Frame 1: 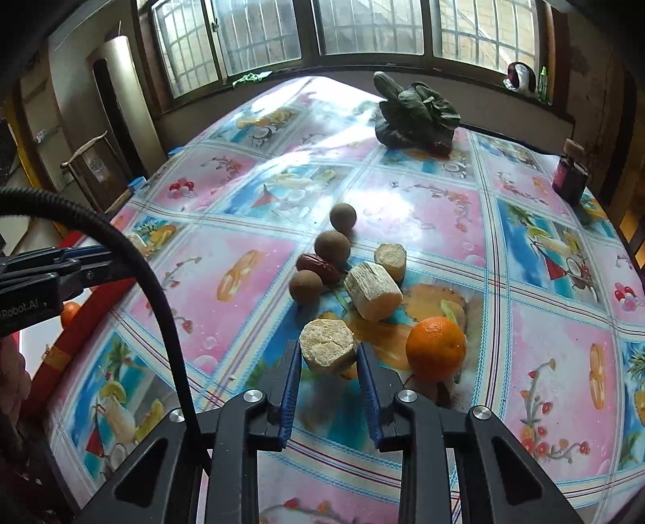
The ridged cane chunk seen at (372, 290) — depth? Its depth is about 13.6cm.
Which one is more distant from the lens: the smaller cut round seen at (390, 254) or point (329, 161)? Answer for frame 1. That would be point (329, 161).
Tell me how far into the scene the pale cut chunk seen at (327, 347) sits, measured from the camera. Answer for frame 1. That's 11.6cm.
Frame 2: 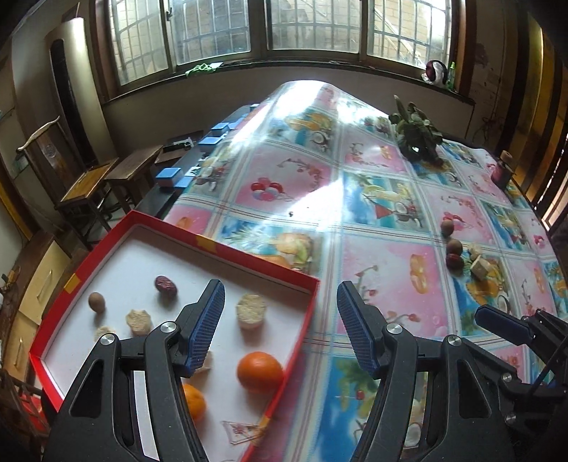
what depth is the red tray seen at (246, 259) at Roughly 21.5cm from the viewpoint.
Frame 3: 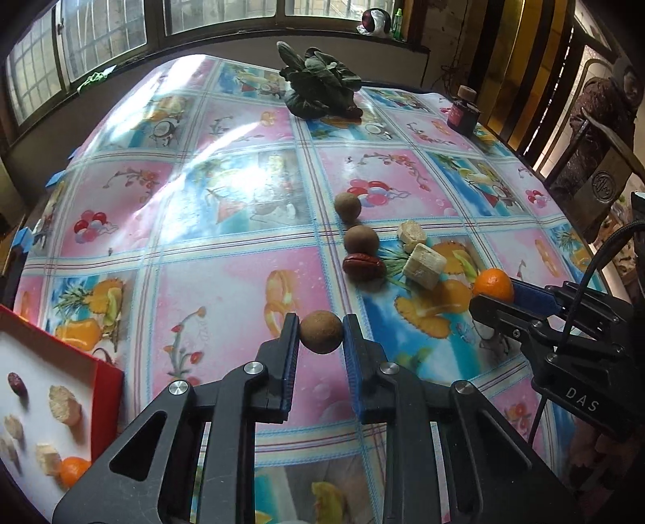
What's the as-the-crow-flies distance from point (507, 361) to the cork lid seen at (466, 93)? That's roughly 43.4cm.
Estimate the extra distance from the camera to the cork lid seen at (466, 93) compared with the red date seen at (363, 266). The gap is 14.2cm.
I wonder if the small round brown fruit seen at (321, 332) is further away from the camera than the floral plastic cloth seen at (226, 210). No.
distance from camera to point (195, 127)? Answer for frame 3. That's 26.9cm.
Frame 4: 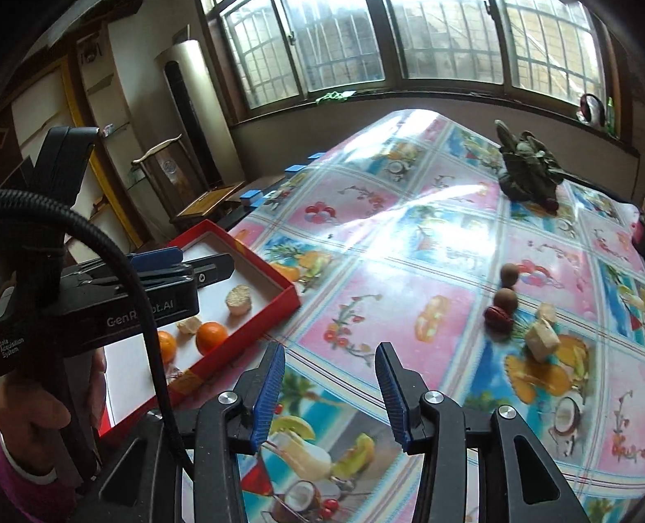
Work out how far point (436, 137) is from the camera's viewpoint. 43.7cm from the camera.
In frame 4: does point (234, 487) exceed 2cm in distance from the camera Yes.
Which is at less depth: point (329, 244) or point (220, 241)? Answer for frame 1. Closer: point (329, 244)
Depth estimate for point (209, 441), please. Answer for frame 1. The depth is 6.2cm.
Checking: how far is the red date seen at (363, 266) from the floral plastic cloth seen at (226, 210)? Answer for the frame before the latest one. I'd say 12.9cm.
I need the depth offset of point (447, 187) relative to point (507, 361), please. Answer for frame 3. Around 10.8cm, I think.
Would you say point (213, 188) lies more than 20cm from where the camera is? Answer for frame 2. Yes.
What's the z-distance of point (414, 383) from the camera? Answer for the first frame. 12.5cm or so.
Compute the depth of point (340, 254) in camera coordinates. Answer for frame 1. Depth: 17.2cm.
